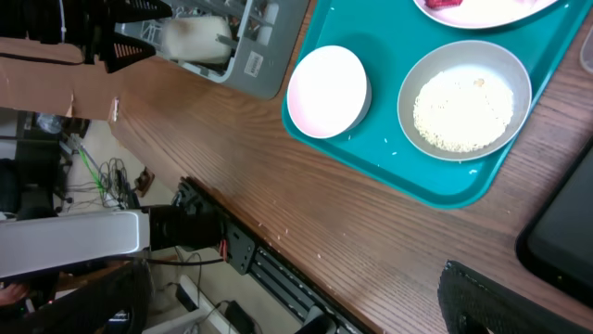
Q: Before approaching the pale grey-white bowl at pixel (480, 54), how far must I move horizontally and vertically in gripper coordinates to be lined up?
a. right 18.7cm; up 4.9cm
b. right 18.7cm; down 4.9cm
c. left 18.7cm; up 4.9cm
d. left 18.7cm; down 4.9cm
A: a
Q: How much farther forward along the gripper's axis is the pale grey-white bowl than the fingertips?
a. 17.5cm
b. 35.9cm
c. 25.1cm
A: c
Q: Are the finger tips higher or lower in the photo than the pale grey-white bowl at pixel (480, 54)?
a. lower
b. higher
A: a
